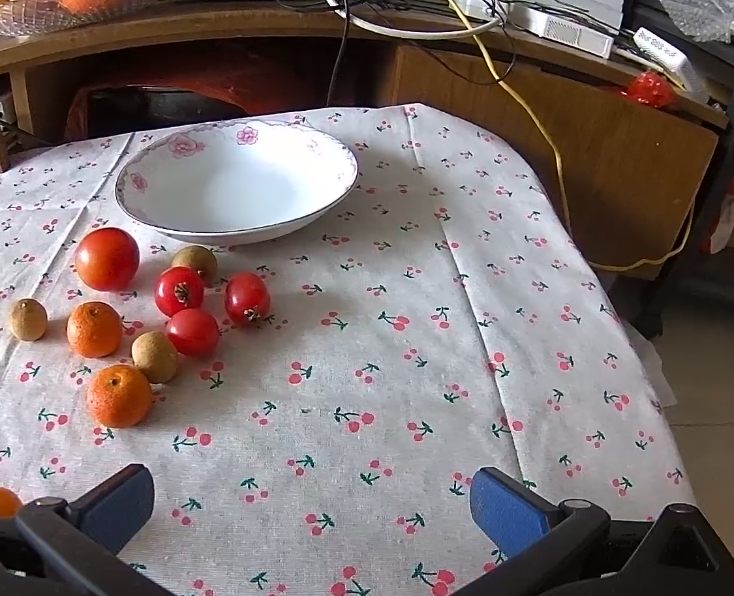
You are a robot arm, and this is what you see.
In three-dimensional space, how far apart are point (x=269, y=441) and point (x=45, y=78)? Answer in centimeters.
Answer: 50
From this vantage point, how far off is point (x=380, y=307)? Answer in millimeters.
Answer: 300
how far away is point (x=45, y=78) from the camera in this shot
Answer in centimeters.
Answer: 43
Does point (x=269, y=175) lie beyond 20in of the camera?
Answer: no
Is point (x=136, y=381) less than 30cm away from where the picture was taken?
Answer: yes
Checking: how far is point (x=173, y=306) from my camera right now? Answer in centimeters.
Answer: 25
